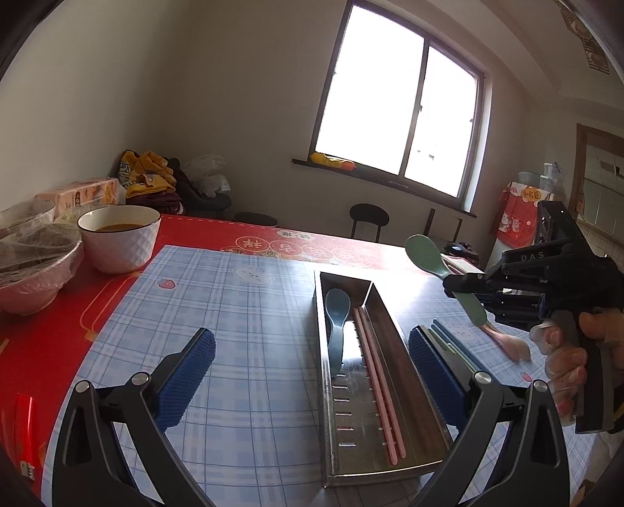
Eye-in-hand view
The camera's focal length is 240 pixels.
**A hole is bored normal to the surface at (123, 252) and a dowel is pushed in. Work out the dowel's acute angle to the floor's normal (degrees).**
about 76°

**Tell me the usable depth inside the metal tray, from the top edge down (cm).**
about 4 cm

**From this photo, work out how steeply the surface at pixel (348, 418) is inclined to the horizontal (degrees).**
about 1°

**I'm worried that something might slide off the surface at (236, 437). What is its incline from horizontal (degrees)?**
about 0°

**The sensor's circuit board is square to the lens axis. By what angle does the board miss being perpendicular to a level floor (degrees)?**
about 20°

